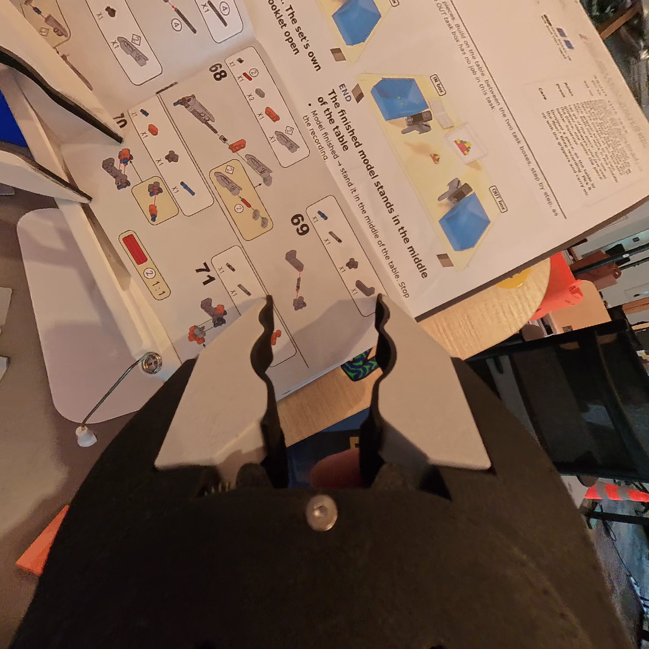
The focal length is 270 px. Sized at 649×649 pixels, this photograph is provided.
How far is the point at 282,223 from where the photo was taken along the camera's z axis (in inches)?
6.00

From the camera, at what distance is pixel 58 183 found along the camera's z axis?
0.428ft

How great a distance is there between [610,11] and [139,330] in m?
8.017

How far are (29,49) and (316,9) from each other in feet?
0.459

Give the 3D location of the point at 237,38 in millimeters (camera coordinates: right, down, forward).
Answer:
(-48, -159, 151)

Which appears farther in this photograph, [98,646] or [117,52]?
[117,52]

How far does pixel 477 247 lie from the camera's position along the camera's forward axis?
5.91 inches

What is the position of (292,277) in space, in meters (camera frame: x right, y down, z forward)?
(-0.018, -0.026, 0.153)

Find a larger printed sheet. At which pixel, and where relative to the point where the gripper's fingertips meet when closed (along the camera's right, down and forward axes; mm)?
[456, 116], offset (74, -103, 1)

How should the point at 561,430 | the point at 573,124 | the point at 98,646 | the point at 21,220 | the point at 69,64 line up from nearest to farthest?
the point at 98,646 < the point at 69,64 < the point at 573,124 < the point at 21,220 < the point at 561,430

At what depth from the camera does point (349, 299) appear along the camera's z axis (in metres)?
0.152

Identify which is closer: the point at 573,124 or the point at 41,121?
the point at 41,121

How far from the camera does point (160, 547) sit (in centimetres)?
4.5

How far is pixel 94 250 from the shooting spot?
14.2cm

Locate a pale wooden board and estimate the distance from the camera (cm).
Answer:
[484, 316], 15.5 cm

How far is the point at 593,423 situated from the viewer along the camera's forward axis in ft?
2.750

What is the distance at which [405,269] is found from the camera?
5.98 inches

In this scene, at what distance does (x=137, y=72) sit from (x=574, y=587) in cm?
24.8

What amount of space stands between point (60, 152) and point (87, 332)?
18.4 centimetres

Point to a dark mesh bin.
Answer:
(579, 404)
